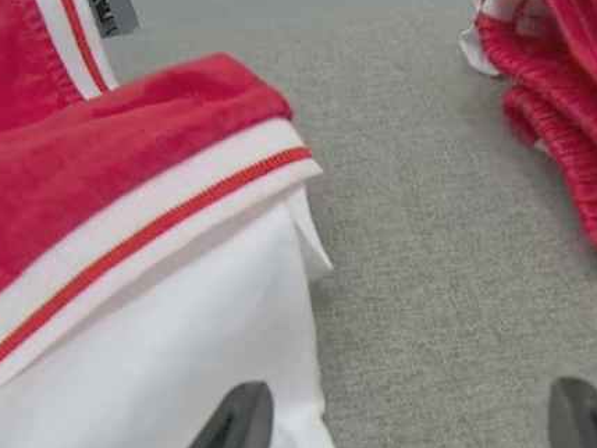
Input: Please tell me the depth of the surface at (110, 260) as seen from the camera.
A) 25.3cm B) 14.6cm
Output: B)
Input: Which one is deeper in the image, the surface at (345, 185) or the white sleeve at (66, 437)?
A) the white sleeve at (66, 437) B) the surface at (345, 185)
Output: B)
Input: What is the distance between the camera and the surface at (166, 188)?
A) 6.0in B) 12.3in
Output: A)
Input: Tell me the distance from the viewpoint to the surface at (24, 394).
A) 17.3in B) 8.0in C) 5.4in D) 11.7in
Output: C)
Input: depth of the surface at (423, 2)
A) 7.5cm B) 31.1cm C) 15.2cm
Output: B)
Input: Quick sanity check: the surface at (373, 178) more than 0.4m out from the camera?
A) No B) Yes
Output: A)
